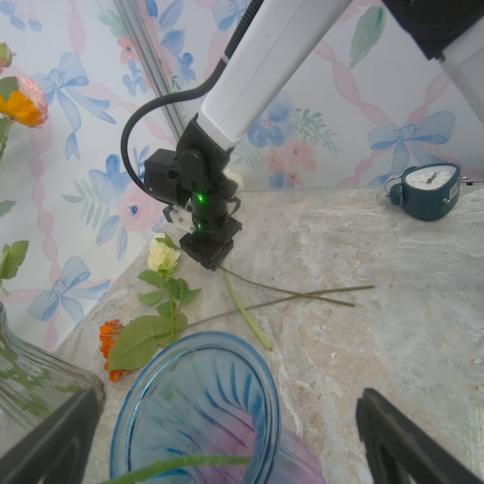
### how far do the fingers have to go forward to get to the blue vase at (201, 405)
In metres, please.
0.06 m

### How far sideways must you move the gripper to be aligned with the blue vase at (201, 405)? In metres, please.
left: 0.02 m

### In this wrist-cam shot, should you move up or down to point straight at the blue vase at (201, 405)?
down

